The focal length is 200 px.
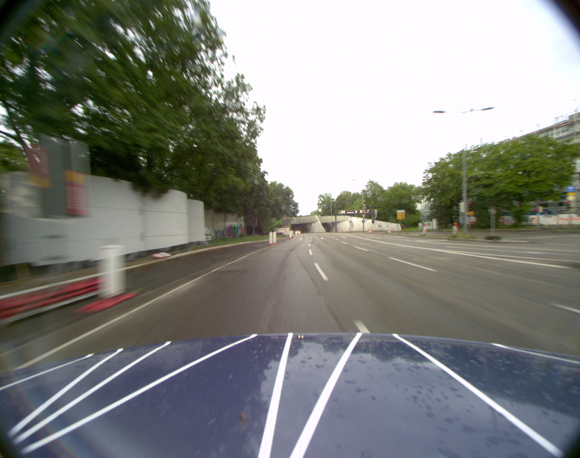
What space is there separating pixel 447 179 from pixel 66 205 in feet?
145

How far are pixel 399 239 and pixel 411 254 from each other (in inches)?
439

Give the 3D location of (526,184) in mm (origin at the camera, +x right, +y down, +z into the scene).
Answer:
(33668, -6624, 29110)

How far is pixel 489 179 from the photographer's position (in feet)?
102

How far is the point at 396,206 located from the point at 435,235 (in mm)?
36151

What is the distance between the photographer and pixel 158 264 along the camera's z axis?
1002 cm

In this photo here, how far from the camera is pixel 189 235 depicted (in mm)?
17510

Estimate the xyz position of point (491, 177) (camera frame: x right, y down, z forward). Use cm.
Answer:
(3250, -875, 3301)

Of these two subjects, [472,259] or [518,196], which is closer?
[472,259]

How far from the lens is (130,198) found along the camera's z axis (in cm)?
1093

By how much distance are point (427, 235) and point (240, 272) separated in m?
22.6

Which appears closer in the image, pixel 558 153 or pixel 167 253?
pixel 167 253

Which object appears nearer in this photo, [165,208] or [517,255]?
[517,255]

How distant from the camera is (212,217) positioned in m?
26.1

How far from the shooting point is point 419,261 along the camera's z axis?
8.64 metres

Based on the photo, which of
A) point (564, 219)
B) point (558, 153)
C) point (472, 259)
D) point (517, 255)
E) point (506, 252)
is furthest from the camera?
point (564, 219)

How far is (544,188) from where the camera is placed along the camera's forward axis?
27604 millimetres

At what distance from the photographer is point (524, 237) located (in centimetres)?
1829

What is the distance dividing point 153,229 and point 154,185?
2699 millimetres

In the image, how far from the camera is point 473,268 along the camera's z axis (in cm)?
708

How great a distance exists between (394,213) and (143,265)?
59326mm

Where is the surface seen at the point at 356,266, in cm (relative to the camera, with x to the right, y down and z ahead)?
(267, 144, 838)

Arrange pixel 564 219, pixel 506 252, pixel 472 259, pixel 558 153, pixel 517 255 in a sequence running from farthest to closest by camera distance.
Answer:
1. pixel 564 219
2. pixel 558 153
3. pixel 506 252
4. pixel 517 255
5. pixel 472 259
